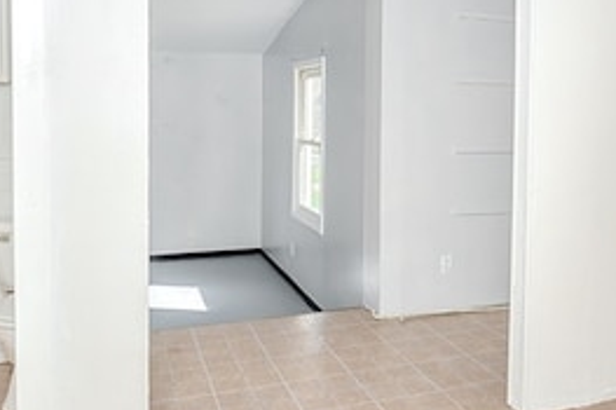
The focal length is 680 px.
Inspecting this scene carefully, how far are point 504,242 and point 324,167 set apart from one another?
1.65m

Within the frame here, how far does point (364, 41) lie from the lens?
13.8ft

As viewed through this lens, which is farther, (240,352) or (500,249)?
(500,249)

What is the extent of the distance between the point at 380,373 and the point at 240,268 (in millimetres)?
3967

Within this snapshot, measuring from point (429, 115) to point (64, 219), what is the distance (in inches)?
98.2

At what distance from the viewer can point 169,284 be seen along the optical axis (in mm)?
6487

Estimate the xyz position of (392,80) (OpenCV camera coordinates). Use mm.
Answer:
(502, -730, 3903)

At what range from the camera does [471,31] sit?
158 inches

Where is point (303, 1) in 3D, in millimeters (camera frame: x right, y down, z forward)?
(-22, -1676, 5496)

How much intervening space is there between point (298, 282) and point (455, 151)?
2.61 m

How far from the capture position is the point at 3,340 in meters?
3.00

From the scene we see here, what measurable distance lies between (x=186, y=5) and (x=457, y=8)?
252 cm

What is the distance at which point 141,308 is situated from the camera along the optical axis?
6.88 ft

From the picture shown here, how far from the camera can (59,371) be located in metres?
2.06

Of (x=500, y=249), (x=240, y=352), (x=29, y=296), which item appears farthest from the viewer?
(x=500, y=249)

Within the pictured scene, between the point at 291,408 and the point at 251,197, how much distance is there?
4.75 m

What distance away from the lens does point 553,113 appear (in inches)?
104

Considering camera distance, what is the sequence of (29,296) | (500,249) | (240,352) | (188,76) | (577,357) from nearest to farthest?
(29,296), (577,357), (240,352), (500,249), (188,76)

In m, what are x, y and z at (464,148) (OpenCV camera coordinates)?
(0.97, -0.35, 4.08)

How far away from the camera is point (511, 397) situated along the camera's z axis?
2835 millimetres

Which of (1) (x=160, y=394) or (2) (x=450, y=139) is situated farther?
(2) (x=450, y=139)

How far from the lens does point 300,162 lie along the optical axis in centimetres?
627

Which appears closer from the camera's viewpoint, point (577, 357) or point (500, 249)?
point (577, 357)
